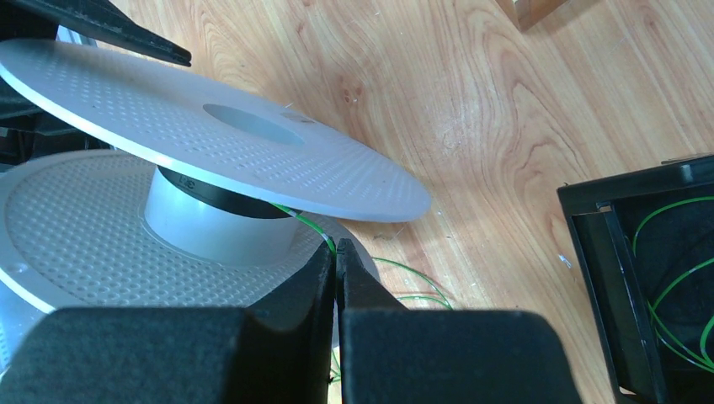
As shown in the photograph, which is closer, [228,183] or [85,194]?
[228,183]

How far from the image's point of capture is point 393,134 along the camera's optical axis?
26.2 cm

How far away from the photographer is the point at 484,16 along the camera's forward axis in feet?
0.746

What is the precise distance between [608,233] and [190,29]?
38.7 centimetres

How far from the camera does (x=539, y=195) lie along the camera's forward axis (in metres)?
0.219

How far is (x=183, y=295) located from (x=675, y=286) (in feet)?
0.789

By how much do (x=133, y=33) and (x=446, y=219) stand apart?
0.656 feet

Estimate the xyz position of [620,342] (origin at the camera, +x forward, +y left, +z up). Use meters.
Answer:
(0.174, -0.130, -0.070)

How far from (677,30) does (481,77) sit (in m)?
0.097

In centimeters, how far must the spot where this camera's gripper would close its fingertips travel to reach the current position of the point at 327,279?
4.9

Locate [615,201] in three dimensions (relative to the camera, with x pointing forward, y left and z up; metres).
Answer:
(0.165, -0.121, -0.001)

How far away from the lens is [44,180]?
0.164 metres

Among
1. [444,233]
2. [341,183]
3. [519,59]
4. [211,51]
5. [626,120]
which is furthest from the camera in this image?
[211,51]

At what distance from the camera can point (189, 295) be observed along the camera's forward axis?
0.147 m

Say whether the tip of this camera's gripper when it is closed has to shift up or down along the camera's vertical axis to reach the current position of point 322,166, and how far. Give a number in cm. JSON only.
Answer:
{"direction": "up", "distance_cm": 3.4}

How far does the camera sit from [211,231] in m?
0.164

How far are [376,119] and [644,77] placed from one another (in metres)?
0.158

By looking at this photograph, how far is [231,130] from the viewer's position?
0.488 ft

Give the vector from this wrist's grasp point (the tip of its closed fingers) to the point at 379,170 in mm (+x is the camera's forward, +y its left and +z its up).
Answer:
(40, -19, 35)

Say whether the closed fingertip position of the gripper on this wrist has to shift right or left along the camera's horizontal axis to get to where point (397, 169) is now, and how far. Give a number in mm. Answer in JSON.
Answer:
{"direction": "right", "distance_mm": 31}

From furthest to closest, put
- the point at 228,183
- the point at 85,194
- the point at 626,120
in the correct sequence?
the point at 626,120
the point at 85,194
the point at 228,183

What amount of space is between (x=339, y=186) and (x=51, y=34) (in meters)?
0.154

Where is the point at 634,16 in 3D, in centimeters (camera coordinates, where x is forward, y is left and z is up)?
(19.2, -15.0, 9.8)

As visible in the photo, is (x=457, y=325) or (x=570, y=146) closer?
(x=457, y=325)

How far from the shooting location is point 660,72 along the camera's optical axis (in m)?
0.188

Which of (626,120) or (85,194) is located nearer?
(85,194)

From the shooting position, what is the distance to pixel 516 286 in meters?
0.229
